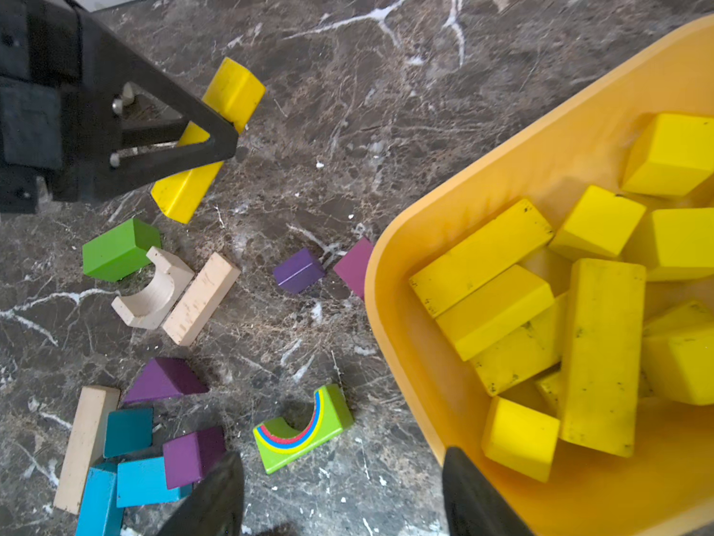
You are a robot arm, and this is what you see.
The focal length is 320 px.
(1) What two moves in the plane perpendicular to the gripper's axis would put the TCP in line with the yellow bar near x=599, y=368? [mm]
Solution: Right: 130 mm, down: 21 mm
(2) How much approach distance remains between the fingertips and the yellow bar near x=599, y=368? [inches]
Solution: 2.6 in
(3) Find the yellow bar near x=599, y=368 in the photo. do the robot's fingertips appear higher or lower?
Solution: Lower
